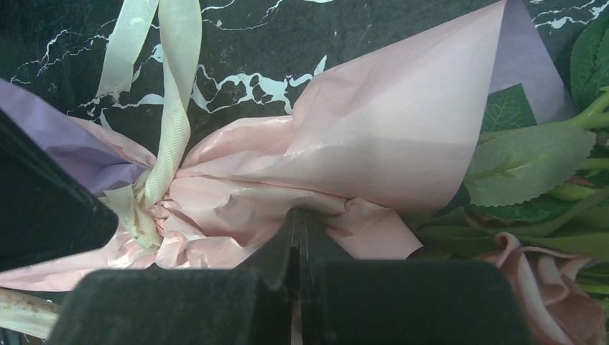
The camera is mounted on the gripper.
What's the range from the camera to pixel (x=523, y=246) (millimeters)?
103 millimeters.
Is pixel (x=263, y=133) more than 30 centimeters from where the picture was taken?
No.
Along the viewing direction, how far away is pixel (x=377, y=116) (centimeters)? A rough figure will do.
9 centimeters.
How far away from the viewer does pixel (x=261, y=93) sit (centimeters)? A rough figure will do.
16 centimeters.
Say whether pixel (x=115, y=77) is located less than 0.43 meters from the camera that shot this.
Yes.
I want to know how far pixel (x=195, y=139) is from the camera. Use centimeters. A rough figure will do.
18 centimeters.
